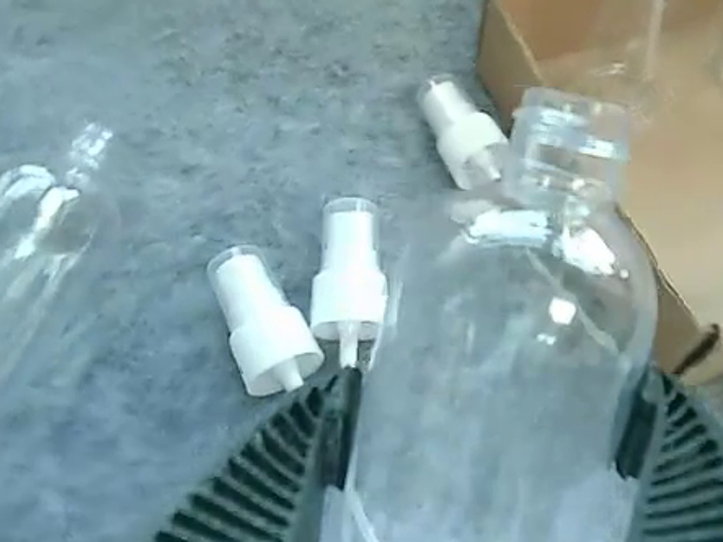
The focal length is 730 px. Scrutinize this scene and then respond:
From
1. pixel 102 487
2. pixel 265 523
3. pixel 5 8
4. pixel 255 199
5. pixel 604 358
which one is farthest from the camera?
pixel 5 8

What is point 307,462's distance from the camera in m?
0.12

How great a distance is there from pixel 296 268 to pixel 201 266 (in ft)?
0.10

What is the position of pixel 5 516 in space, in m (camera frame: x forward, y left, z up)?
(0.202, 0.090, -0.062)

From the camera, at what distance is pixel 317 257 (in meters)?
0.24

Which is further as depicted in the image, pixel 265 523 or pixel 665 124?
pixel 665 124

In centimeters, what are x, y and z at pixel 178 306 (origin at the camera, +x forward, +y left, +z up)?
(23.2, 5.5, -1.0)

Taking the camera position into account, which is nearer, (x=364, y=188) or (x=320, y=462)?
(x=320, y=462)

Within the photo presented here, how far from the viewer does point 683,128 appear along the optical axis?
26.6cm

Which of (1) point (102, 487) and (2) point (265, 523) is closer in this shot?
(2) point (265, 523)

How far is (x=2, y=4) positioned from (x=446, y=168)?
0.611 feet

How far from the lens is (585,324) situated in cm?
13.2

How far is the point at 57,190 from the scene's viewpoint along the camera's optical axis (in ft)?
0.83

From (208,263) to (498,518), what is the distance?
0.441ft

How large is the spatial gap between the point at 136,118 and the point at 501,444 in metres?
0.19

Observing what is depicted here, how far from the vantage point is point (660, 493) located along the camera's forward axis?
10.7 cm

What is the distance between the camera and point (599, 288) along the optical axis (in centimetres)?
13.1

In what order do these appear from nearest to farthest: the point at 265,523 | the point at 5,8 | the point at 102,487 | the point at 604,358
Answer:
the point at 265,523
the point at 604,358
the point at 102,487
the point at 5,8

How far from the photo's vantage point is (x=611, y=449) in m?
0.14

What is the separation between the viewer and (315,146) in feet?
0.87

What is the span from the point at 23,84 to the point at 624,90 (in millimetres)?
222

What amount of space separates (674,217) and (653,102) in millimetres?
54

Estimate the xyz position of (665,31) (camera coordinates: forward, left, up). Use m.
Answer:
(0.287, -0.123, 0.098)
